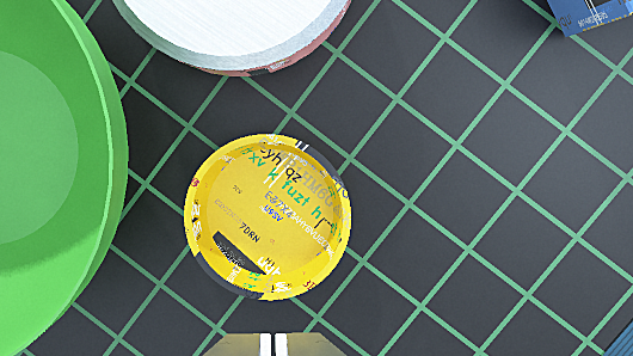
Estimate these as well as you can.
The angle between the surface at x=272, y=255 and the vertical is 90 degrees.
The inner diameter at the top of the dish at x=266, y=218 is 5 centimeters.
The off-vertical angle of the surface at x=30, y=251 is 54 degrees.
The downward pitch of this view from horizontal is 85 degrees.
